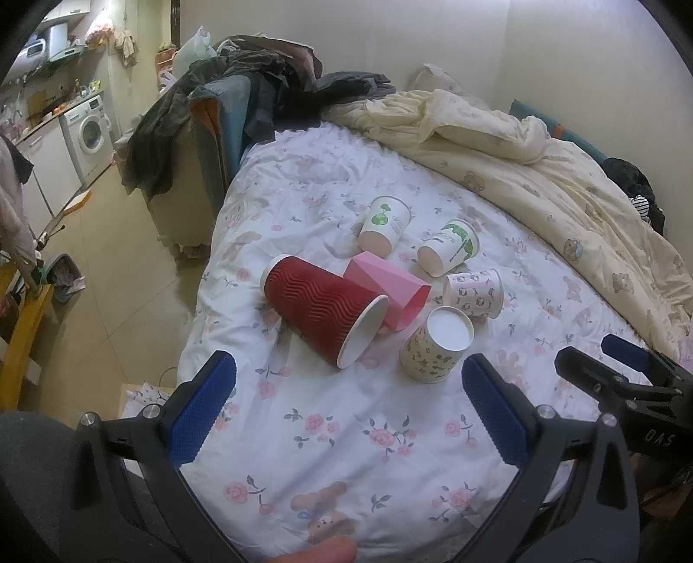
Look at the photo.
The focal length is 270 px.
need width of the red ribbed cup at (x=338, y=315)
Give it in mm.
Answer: 73 mm
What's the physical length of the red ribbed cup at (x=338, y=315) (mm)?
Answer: 137 mm
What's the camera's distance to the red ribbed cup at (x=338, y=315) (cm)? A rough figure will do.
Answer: 24 cm
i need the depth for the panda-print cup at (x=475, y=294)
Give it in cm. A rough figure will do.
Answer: 31 cm
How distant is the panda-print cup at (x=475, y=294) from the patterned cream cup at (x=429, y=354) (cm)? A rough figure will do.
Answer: 11 cm
